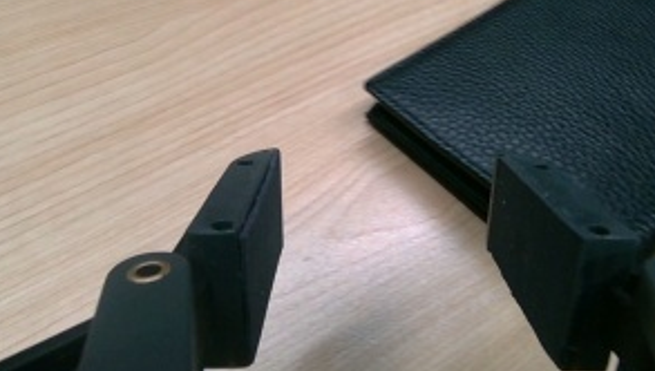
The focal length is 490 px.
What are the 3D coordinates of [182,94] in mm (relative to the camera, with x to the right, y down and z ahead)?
(-54, -34, 182)

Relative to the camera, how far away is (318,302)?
131mm

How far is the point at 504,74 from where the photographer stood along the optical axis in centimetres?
16.7

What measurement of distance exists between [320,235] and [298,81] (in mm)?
68

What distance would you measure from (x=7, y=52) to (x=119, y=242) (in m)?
0.116

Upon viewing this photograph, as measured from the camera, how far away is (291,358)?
0.404ft

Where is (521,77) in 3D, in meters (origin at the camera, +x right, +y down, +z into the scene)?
(0.068, -0.038, 0.165)

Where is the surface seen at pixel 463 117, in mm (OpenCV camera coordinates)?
(44, -22, 155)

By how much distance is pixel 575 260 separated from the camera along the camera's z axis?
0.229 feet

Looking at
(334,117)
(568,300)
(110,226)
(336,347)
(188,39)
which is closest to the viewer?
(568,300)

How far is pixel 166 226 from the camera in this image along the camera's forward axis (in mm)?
148

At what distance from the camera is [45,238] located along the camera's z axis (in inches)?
5.81

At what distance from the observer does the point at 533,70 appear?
167 millimetres

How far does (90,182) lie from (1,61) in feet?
0.279

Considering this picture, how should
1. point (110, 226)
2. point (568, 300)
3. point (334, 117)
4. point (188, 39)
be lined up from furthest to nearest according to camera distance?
1. point (188, 39)
2. point (334, 117)
3. point (110, 226)
4. point (568, 300)

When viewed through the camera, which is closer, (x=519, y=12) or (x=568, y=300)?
(x=568, y=300)

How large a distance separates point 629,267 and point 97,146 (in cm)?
16.0

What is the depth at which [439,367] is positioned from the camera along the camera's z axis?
12.0 centimetres

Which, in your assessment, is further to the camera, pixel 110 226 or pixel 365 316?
pixel 110 226

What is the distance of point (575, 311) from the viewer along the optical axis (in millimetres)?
71

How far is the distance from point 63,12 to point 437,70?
169 millimetres

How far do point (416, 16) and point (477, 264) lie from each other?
0.384 ft

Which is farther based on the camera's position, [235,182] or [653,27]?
[653,27]
